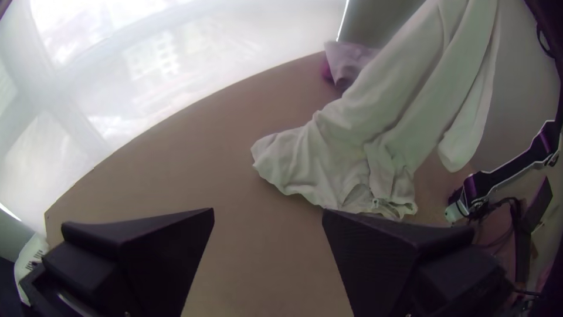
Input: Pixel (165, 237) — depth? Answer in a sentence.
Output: Relative to the camera, pixel (165, 237) sits at a depth of 63 millimeters.
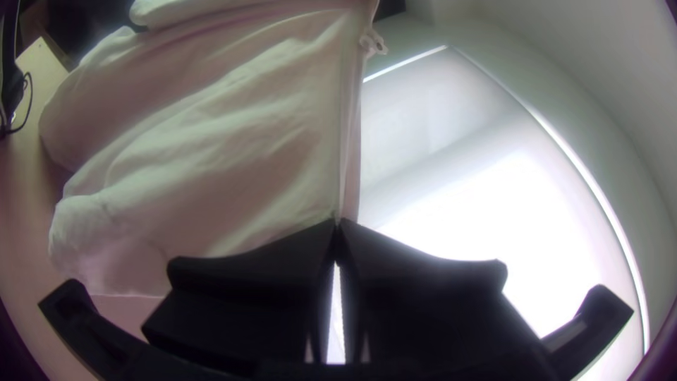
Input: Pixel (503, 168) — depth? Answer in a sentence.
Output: Relative to the camera, pixel (503, 168) sits at a depth of 711 millimeters.
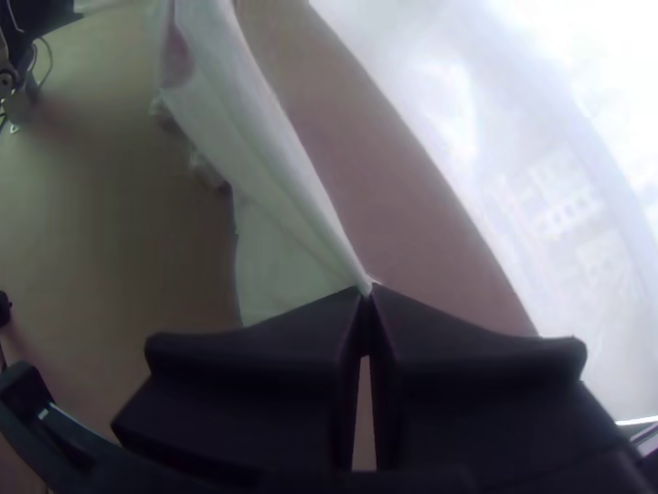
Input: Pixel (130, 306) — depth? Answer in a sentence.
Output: Relative to the camera, pixel (130, 306) sits at a depth of 307 millimeters.
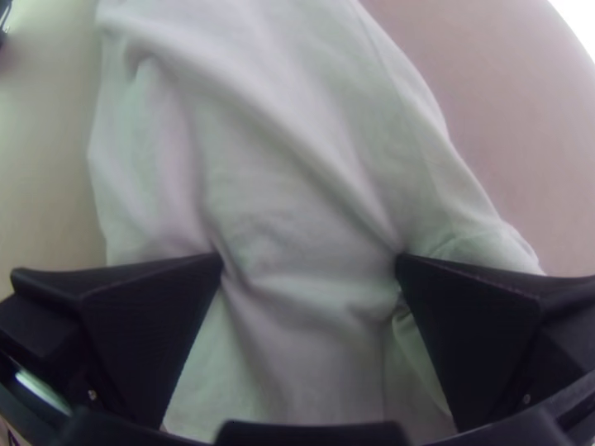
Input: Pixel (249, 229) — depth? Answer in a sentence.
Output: Relative to the camera, pixel (249, 229) sits at a depth of 97 millimeters.
